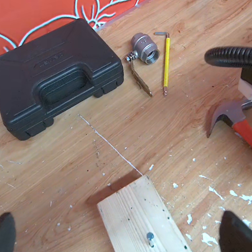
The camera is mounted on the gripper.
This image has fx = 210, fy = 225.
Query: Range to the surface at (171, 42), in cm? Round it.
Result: 50
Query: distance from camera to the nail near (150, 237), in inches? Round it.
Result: 10
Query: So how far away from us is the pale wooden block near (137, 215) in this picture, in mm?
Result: 288
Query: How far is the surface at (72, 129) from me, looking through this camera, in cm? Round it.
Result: 40
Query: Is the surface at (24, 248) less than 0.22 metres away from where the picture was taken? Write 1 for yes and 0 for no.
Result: 0
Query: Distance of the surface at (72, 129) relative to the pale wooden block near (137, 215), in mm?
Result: 193
